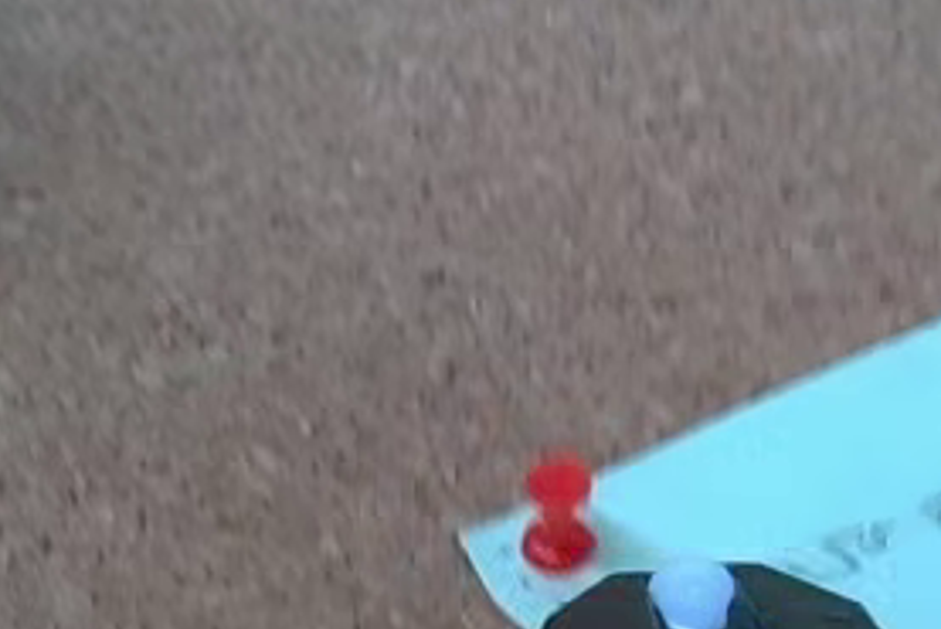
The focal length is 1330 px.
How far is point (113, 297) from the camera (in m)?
0.17
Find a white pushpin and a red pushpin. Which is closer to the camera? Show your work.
White pushpin: at (694, 593), depth ~ 10.2 cm
Red pushpin: at (558, 484), depth ~ 13.7 cm
Compare the depths: 10.2 < 13.7
Answer: white pushpin
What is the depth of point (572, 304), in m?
0.16
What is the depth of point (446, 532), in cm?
14.4
